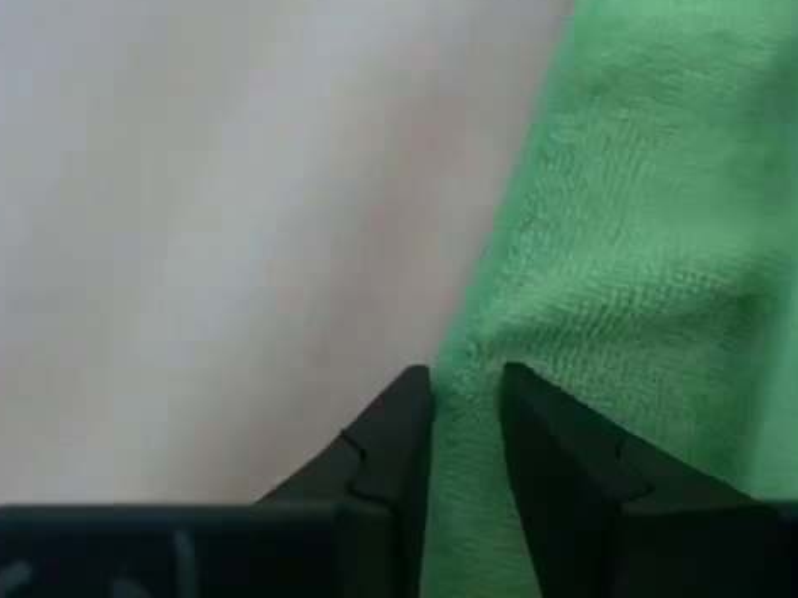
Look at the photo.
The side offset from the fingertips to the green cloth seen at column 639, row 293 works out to 2.9 centimeters right.
